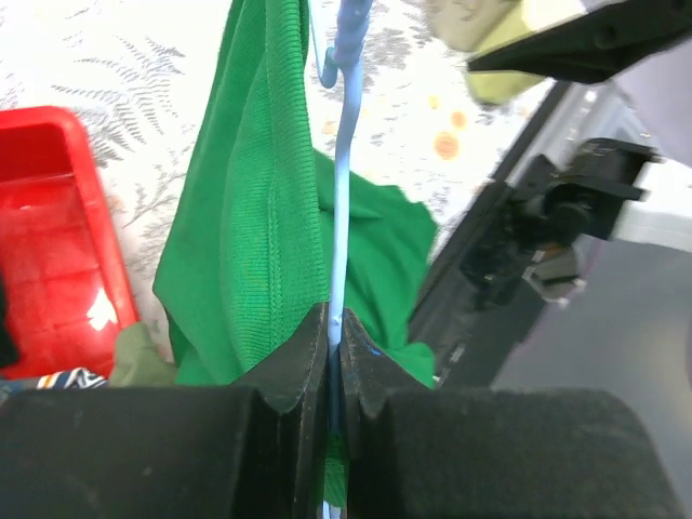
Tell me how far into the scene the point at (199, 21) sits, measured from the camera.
41.4 cm, roughly.
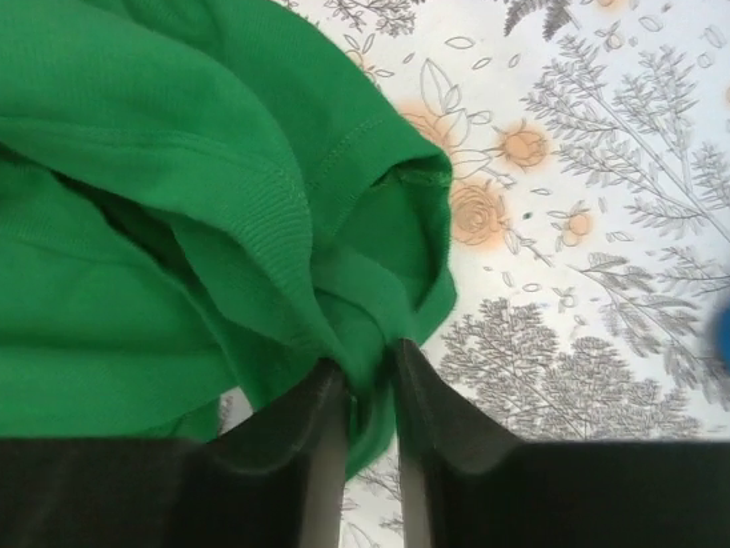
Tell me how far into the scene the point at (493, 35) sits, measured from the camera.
23.7 cm, roughly.
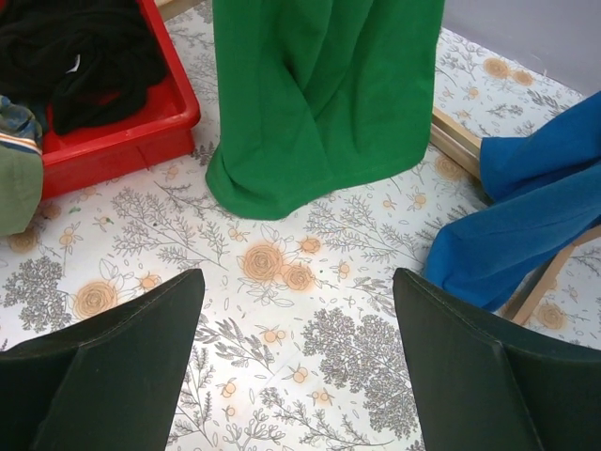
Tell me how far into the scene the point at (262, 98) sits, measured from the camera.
34.0 cm, roughly.
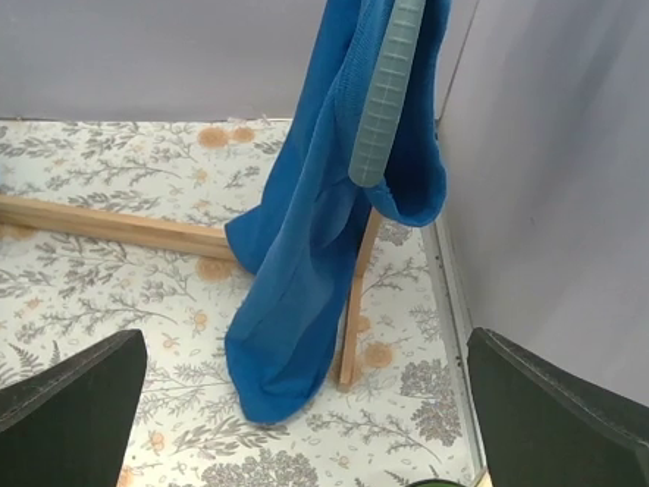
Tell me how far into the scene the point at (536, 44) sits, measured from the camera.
51.2 cm, roughly.
